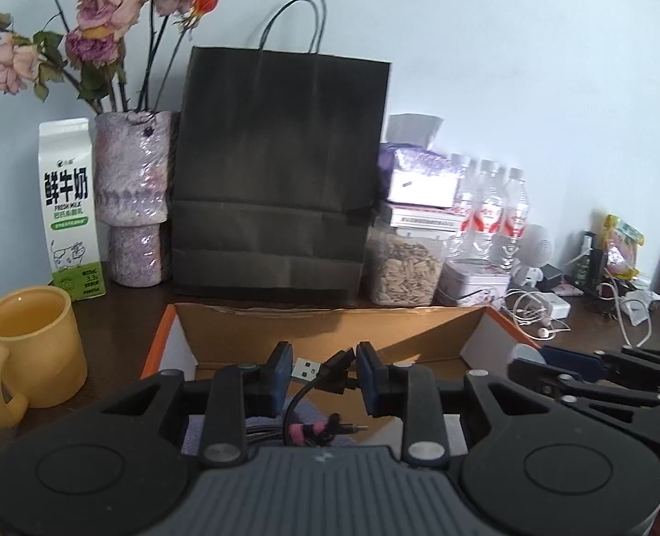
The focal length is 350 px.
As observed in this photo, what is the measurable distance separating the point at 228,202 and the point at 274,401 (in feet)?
1.182

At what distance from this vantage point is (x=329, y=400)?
30.1 cm

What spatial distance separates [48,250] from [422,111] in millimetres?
572

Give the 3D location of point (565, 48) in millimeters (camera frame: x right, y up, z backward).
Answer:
(481, 444, -484)

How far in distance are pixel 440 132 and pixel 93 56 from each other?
0.507m

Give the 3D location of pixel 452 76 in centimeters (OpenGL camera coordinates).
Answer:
(20.2, 31.4, -48.9)

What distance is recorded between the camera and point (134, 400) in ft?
0.261

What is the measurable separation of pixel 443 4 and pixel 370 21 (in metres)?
0.139

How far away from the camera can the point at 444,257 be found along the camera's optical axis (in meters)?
0.491

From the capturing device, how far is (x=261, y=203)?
16.81 inches

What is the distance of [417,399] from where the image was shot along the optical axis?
0.270 feet

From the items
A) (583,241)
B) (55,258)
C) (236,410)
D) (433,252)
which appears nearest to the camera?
(236,410)

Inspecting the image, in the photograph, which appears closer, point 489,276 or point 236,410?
point 236,410

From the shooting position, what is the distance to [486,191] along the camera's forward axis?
0.546 meters

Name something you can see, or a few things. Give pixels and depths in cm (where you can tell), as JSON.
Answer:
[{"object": "black paper bag", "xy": [281, 172], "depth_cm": 41.7}, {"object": "black USB cable", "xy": [316, 370]}, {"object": "yellow mug", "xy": [33, 341], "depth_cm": 19.1}, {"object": "open orange cardboard box", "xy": [328, 327], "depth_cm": 32.2}]

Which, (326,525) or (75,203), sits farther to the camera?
(75,203)

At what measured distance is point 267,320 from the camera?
1.005ft

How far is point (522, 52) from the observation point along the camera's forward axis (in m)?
0.482
